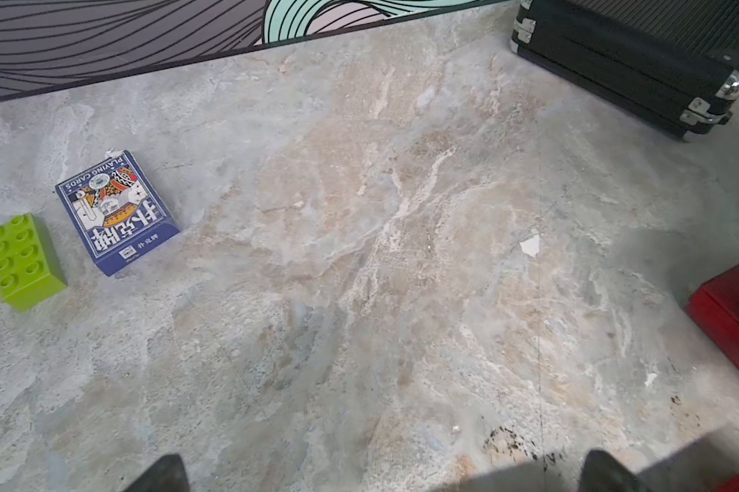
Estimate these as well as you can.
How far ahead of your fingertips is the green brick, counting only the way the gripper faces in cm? 18.7 cm
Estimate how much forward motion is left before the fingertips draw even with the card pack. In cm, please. 22.2 cm
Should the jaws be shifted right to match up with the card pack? Nope
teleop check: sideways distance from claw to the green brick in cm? Left by 25.7 cm
